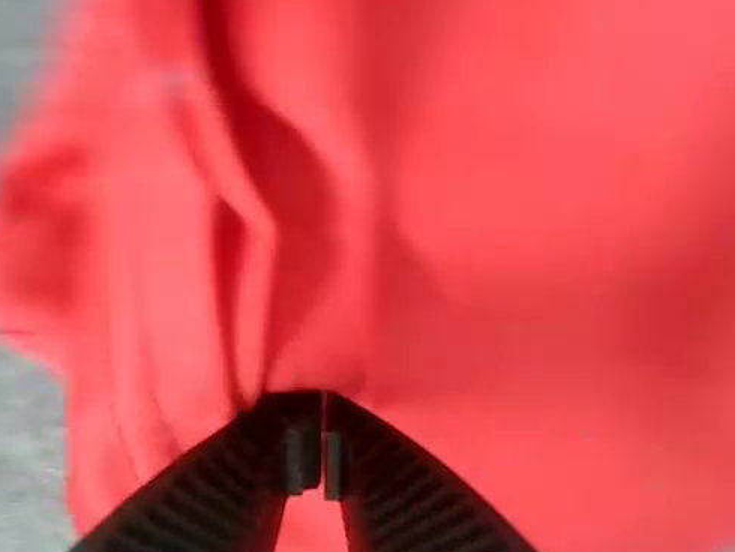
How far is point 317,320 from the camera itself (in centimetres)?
13.6

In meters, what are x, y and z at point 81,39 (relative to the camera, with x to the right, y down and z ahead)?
(-0.050, -0.042, 0.121)

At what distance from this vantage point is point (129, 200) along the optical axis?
0.13 metres

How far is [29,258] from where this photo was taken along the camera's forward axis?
0.14 meters

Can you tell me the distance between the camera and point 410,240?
0.13 m

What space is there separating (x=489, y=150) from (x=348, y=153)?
0.085 ft

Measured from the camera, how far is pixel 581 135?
0.406 ft

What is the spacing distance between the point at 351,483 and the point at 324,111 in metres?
0.06

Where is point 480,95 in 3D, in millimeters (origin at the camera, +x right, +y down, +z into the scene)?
(20, -32, 121)

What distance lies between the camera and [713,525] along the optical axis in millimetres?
160

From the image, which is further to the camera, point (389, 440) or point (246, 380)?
point (246, 380)

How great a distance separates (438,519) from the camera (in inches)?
3.80

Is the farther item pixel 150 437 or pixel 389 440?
pixel 150 437

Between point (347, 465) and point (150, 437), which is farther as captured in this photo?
point (150, 437)

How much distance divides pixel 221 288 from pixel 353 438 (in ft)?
0.13

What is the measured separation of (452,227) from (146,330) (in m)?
0.07

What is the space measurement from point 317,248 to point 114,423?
63 millimetres

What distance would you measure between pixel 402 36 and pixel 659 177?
0.177 feet

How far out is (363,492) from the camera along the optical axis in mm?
104

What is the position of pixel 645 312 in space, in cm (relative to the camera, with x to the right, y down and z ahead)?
(5.7, 0.8, 13.8)

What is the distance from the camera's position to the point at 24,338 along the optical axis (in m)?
0.14
